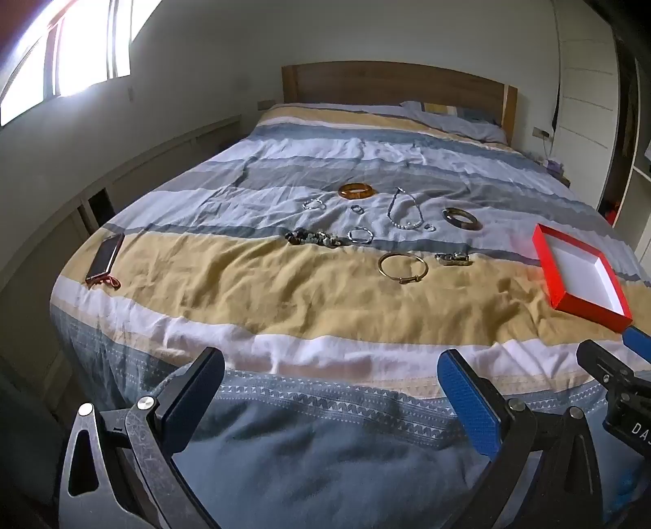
Please report the distance between the lens and the spot at pixel (235, 103). I need it in inches.
Answer: Approximately 65.0 in.
Measure how far the spot at pixel (235, 103) and the spot at pixel (339, 166) are from each other. I need it in inches.
Answer: Approximately 69.2 in.
depth of the spot at pixel (362, 173)
I need it in inches.
Answer: Approximately 23.8 in.
What is the distance between the camera and the spot at pixel (339, 166) in inches?
Answer: Approximately 25.8 in.
Range to the spot at pixel (422, 183) in inches?
Answer: Approximately 21.9 in.
Please report the distance between the lens and the spot at pixel (208, 177). I need it in inches.
Answer: Approximately 25.9 in.
When you look at this picture and think about how far things are from the camera, which would you say is nearer, the spot at pixel (210, 473) or the spot at pixel (166, 373)?
Answer: The spot at pixel (210, 473).
